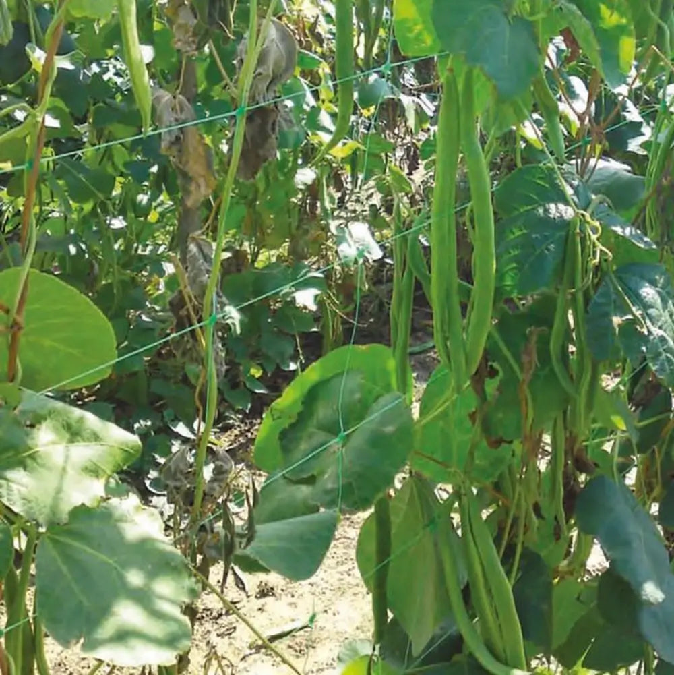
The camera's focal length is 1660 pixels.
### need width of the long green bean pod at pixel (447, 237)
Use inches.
About 0.5 inches, judging by the image.

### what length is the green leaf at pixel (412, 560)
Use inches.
I make the green leaf at pixel (412, 560) about 4.2 inches.

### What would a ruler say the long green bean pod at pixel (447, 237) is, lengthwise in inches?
Approximately 7.2 inches.

